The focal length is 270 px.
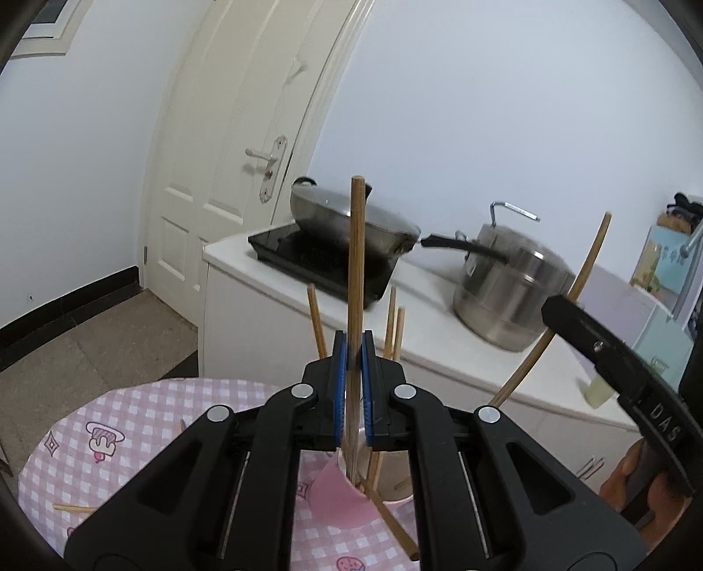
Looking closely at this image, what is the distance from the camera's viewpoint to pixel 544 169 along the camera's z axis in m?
0.676

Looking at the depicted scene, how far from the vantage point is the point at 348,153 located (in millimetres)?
832

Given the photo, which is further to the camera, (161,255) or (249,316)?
(161,255)

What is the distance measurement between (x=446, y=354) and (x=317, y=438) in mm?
432

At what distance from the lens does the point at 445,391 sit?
42.3cm

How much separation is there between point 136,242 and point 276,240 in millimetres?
1317

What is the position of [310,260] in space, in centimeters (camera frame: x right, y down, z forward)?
(-8.2, -2.0, 51.6)

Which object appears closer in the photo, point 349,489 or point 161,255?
point 349,489

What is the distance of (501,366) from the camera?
461 millimetres

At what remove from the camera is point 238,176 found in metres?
0.954

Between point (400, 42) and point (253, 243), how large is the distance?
817 millimetres

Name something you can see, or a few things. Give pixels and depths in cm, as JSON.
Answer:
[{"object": "pink cup", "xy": [347, 501], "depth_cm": 15.5}, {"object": "pink checked tablecloth", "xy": [145, 417], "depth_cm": 20.8}, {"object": "upright wooden chopstick", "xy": [357, 246], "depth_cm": 9.9}]

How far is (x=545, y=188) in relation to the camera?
0.694m

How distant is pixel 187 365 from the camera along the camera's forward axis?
1006 millimetres

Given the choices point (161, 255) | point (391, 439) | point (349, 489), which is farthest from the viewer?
point (161, 255)

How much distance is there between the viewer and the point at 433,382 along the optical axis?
0.425 meters

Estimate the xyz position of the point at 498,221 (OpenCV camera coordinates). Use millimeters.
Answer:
(459, -158, 769)

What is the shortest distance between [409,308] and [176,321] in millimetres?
1287
